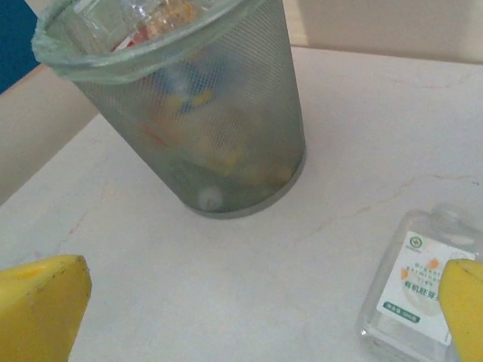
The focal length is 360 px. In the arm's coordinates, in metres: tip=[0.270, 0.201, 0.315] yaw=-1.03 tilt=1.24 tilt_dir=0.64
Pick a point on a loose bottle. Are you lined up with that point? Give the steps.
Loose bottle: at (421, 292)
Spot straight below the gripper: below the picture
Gap right in the picture ≈ 0.077 m
Gap up in the picture ≈ 0.083 m
Picture right, in the arm's axes = (cos(yaw), sin(yaw)) = (cos(-1.03), sin(-1.03)) = (0.515, -0.857)
Picture up, in the arm's axes = (-sin(yaw), cos(yaw)) = (0.857, 0.515)
Move = gap right * picture right + gap up * picture up = 0.077 * (0.515, -0.857) + 0.083 * (0.857, 0.515) = (0.111, -0.023) m
Goal = tip + move = (0.270, 0.201) + (0.111, -0.023) = (0.381, 0.178) m
Length of the move = sqrt(0.111^2 + (-0.023)^2) = 0.113 m
Lined up (within 0.02 m)? 0.113 >= 0.02, so no
